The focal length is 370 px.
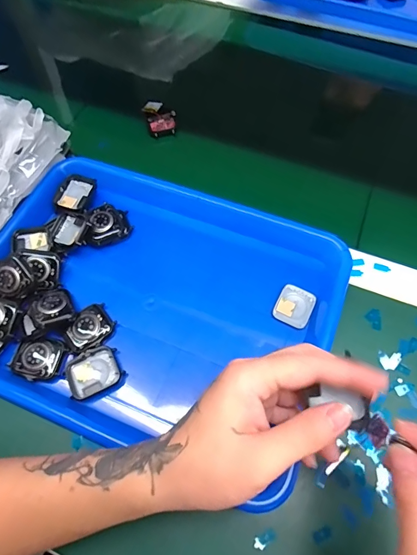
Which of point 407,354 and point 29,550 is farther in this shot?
point 407,354

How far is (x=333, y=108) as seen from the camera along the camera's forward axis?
102.9 centimetres

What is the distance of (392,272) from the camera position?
0.378 metres

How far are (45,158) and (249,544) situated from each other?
1.296 ft

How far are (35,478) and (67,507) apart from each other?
2.9 cm

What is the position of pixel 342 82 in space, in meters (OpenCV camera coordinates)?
(0.351, -0.513, 0.982)

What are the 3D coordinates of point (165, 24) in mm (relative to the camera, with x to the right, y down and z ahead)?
(-80, -466, 688)

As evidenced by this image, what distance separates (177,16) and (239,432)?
773mm

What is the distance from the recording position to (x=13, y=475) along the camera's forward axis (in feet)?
0.788

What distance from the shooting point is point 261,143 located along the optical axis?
1.093 m

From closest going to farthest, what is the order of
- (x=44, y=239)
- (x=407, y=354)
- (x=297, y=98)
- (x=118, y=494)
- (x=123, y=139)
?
1. (x=118, y=494)
2. (x=407, y=354)
3. (x=44, y=239)
4. (x=123, y=139)
5. (x=297, y=98)

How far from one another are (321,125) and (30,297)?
3.199ft

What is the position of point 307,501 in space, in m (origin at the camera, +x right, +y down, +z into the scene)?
(0.077, 0.175, 0.292)

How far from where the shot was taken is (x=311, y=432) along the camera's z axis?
0.673ft

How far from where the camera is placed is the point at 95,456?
0.235 m

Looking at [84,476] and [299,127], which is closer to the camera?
[84,476]

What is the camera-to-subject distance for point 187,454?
0.209 meters

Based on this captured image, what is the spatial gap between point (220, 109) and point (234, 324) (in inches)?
32.85

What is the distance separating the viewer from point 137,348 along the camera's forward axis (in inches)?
13.43

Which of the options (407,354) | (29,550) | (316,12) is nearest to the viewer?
(29,550)

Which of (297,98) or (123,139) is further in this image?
(297,98)

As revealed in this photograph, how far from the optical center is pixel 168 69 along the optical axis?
2.572 ft

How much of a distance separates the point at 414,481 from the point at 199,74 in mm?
990
